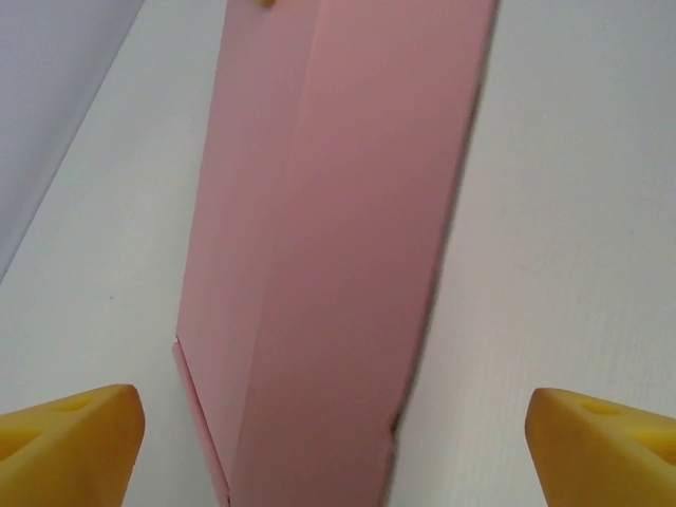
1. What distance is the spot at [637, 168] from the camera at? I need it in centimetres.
Around 21.7 cm.
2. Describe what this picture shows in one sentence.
A pink, box-like object lies on a pale surface, with the yellow fingers of a gripper showing at the lower left and lower right edges.
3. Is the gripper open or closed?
The gripper is open.
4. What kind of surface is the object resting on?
It is resting on a plain, whitish surface.
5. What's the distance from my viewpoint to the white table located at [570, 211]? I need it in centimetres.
Around 22.3 cm.
